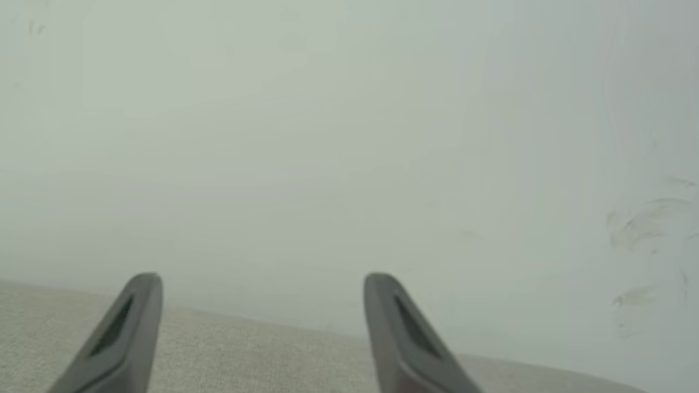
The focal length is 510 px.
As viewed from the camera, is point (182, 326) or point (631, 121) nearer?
point (182, 326)

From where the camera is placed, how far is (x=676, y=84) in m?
0.602

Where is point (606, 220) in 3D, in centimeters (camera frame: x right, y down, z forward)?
(28.7, 3.0, 63.8)

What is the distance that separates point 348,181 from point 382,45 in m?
0.153

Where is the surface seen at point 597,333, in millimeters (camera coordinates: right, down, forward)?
(302, 170, 672)

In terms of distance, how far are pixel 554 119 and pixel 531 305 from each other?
0.223m

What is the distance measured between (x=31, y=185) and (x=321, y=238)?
0.389 meters

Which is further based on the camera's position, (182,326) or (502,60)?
(502,60)

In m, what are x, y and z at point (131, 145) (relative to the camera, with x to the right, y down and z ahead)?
(-0.269, -0.066, 0.611)

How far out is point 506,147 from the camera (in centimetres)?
61.7

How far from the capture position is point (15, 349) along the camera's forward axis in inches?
14.09

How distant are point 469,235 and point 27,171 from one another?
566 mm

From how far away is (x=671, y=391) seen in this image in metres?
0.689

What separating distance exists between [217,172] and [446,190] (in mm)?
273

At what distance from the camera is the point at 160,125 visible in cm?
60.7

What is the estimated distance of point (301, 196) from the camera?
0.629 metres

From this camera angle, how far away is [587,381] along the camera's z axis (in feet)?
1.674

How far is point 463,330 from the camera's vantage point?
0.671 m

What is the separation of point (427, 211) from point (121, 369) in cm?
57.3

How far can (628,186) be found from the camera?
2.060ft
